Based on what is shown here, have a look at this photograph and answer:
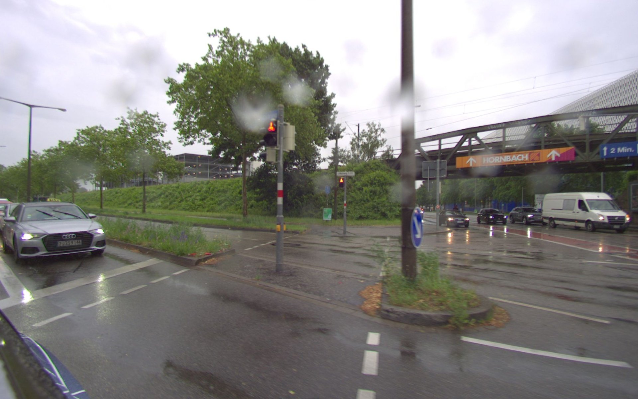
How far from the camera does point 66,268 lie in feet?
25.1

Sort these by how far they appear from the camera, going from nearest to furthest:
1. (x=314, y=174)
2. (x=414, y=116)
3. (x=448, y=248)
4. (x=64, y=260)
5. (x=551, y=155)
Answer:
(x=414, y=116), (x=64, y=260), (x=448, y=248), (x=551, y=155), (x=314, y=174)

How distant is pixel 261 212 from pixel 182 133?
15767mm

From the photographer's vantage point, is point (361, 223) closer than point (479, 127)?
Yes

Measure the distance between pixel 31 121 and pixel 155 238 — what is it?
29.4 metres

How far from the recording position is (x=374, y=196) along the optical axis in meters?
31.3

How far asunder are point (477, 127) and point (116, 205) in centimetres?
7487

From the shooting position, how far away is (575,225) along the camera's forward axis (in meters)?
22.8

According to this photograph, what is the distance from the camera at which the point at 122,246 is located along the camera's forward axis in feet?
34.8

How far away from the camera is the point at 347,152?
77753 mm

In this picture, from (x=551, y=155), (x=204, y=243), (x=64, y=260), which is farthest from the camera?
(x=551, y=155)

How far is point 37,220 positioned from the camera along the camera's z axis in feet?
31.9

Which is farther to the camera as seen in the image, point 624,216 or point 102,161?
point 102,161

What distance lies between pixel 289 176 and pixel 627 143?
25.9 meters

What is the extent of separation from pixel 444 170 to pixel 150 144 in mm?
28594

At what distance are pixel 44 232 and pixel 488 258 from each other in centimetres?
1215

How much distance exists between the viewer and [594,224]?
828 inches

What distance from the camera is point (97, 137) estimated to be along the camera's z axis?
42.9m

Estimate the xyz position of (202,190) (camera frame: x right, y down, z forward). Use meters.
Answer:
(-19.08, -1.41, 56.86)

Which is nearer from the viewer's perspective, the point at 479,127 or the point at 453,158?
the point at 479,127

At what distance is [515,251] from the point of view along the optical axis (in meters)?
12.0

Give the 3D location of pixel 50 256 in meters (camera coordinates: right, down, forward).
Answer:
(-6.25, 1.35, 7.86)

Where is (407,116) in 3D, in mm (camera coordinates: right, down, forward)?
(1408, -1195, 4969)
